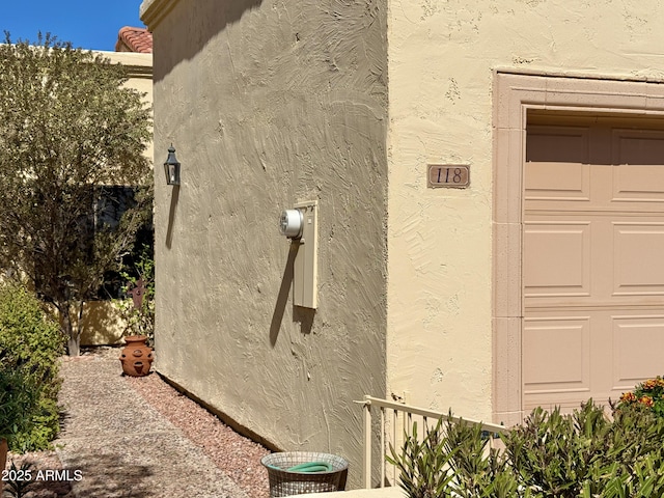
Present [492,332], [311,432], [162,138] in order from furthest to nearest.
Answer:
[162,138] → [311,432] → [492,332]

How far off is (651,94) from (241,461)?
3904 mm

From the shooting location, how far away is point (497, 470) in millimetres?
2713

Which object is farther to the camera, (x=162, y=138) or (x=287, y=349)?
(x=162, y=138)

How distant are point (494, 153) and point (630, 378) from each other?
173 centimetres

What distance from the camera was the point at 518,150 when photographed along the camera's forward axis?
489cm

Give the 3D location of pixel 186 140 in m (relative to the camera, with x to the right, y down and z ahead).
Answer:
(-1.57, -1.17, 9.20)

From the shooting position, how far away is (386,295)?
4.71 meters

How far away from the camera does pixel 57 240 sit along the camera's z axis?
39.1 ft

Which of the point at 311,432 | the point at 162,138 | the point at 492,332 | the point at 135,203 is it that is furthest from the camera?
the point at 135,203

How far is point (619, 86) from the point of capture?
5.03m

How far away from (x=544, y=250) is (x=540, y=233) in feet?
0.34

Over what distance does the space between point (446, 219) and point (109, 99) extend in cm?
810

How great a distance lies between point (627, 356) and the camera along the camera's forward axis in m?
5.37

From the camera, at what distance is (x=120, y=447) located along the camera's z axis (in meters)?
6.91

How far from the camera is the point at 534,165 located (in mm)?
5203

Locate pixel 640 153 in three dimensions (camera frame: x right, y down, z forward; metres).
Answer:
(1.94, -0.60, 5.39)

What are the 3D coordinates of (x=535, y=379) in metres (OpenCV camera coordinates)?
(1.23, 0.78, 5.16)

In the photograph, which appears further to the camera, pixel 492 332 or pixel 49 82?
pixel 49 82

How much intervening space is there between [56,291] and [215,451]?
20.3 feet

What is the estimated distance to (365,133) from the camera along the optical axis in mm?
4980

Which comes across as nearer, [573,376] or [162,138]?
[573,376]

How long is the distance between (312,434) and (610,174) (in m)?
2.57
